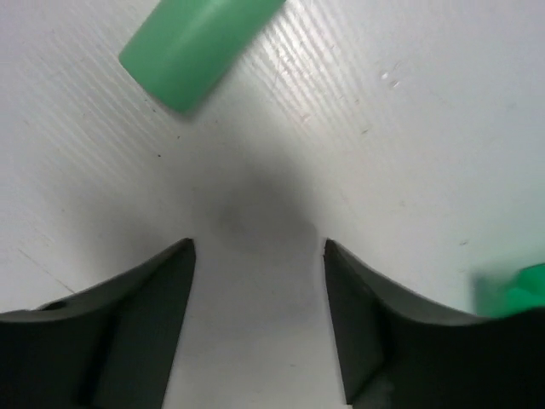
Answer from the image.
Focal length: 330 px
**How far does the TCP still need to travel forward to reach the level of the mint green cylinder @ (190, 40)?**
About 2.6 cm.

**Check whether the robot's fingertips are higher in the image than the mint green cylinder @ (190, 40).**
No.

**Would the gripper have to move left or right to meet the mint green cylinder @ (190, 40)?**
Left, that's it.

